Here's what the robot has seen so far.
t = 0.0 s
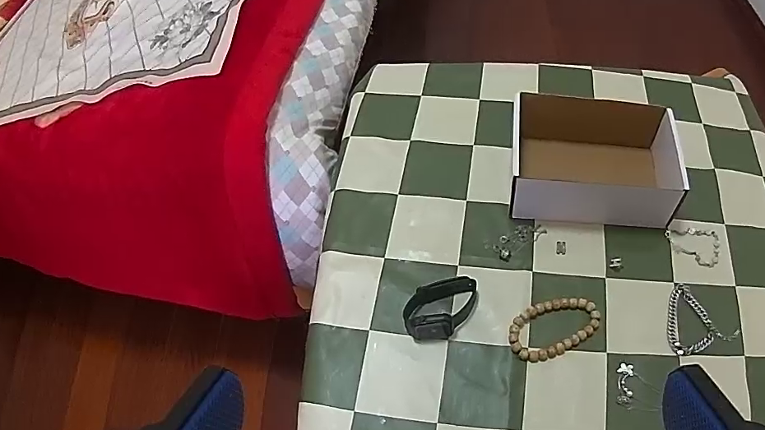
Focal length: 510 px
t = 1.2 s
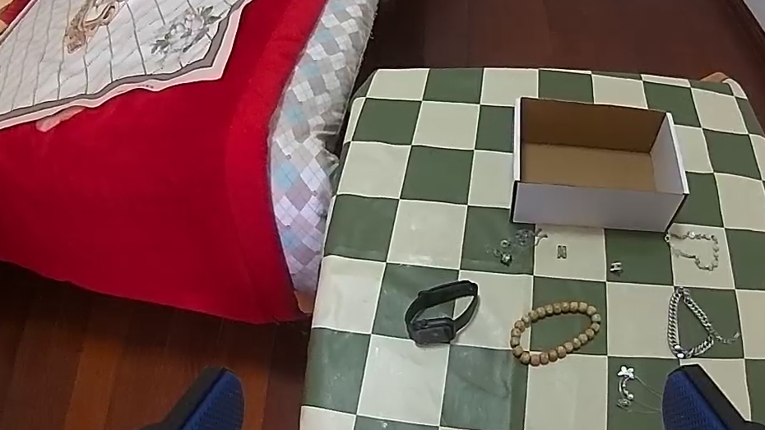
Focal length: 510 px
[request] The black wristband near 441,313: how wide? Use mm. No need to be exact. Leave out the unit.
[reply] 74
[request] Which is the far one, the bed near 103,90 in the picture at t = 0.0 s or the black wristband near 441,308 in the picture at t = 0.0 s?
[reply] bed
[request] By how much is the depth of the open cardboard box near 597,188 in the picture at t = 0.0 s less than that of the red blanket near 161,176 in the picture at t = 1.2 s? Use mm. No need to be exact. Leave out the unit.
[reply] 77
